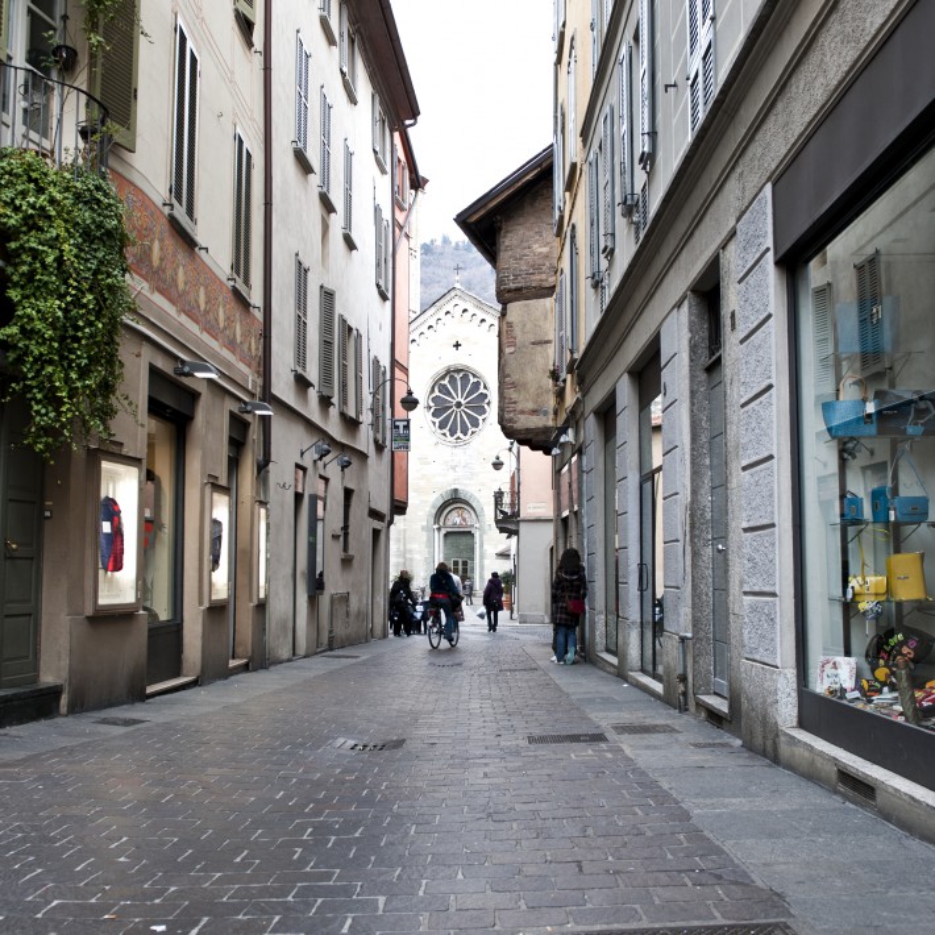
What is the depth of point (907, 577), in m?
5.812
